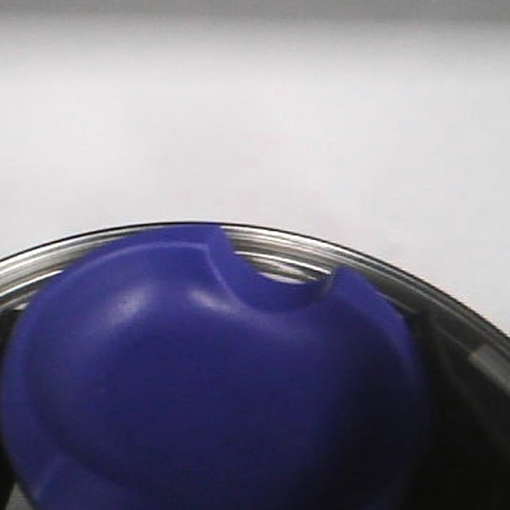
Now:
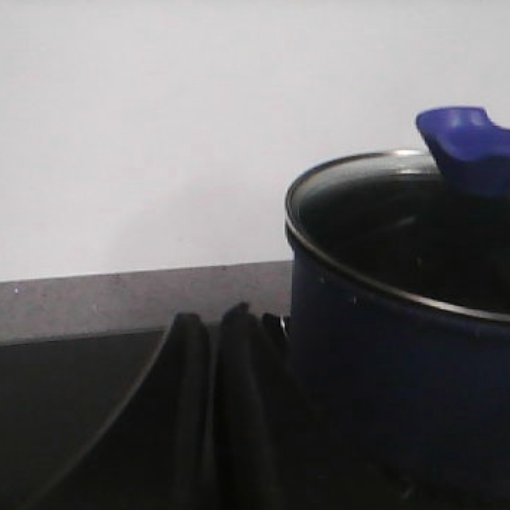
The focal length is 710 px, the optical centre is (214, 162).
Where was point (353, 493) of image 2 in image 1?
on the gripper
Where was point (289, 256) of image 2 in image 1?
hidden
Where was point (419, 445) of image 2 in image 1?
out of view
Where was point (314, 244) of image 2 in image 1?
out of view
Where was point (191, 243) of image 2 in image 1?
hidden
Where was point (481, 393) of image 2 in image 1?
out of view
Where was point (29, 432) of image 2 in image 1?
out of view
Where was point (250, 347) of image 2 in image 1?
on the gripper
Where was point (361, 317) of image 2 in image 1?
out of view
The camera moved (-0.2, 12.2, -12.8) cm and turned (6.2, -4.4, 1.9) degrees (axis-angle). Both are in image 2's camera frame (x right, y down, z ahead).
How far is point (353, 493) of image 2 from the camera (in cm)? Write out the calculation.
Match in image 1: it moves with the camera, so can't triangulate
Depth by eye ≈ 6.0 cm
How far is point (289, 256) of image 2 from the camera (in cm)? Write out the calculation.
Match in image 1: hidden, so can't triangulate
Depth by eye ≈ 61.5 cm
